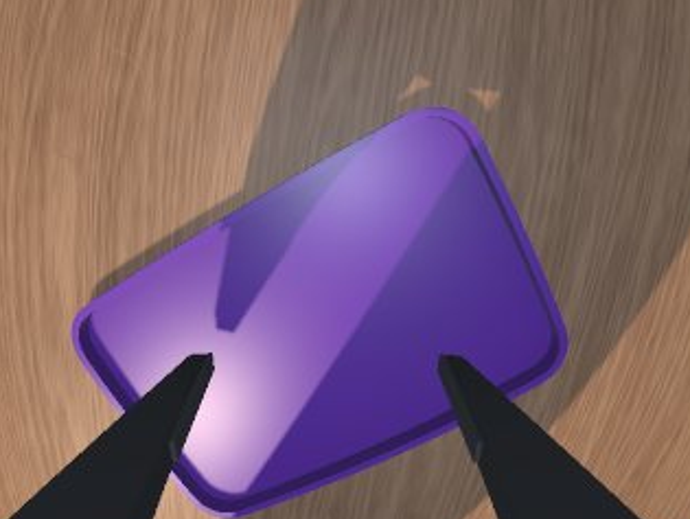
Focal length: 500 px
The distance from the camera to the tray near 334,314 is 15.3 cm.
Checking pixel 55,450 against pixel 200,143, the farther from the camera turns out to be pixel 55,450.
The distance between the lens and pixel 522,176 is 14.5 cm.
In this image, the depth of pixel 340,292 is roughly 15.1 cm.
